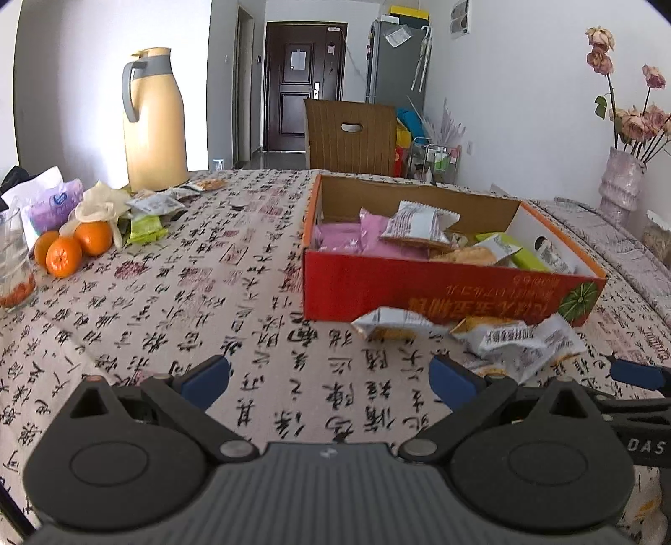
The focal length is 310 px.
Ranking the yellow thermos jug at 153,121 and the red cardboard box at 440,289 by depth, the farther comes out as the yellow thermos jug.
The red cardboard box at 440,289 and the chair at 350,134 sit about forty-two inches from each other.
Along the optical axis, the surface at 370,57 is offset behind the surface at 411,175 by thirteen inches.
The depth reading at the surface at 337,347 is ten inches.
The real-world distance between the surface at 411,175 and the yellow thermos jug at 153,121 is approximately seventy-eight inches.
